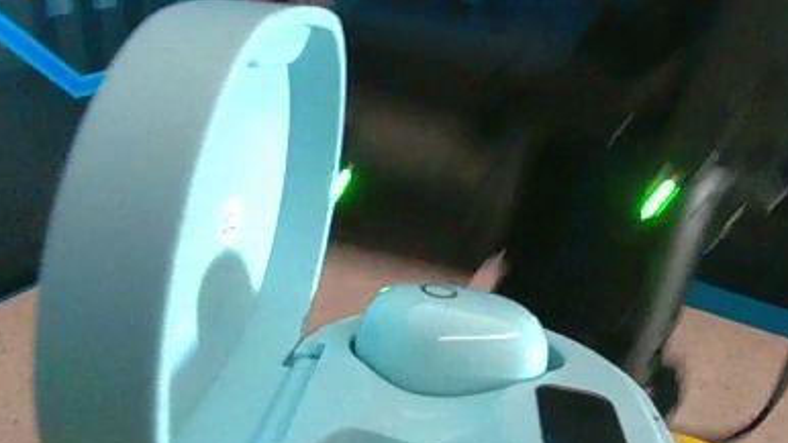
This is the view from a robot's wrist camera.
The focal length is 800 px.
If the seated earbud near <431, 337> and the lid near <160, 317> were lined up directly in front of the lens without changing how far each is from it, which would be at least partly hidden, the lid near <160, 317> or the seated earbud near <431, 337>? the seated earbud
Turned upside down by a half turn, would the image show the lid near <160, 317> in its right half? yes
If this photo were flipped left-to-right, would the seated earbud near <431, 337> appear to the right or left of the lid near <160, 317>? left
